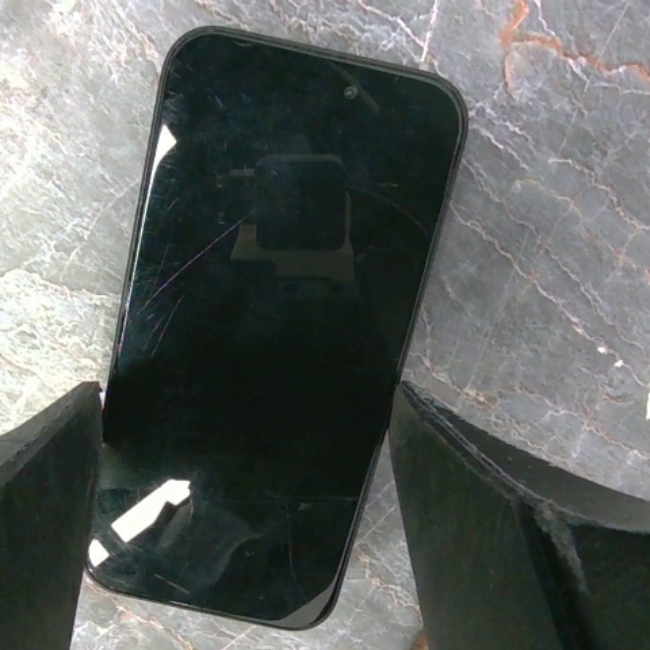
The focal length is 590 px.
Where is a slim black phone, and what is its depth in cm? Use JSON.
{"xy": [306, 138], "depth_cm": 13.5}
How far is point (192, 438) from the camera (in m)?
0.151
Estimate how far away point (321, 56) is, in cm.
13.3
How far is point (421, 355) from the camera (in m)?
0.162
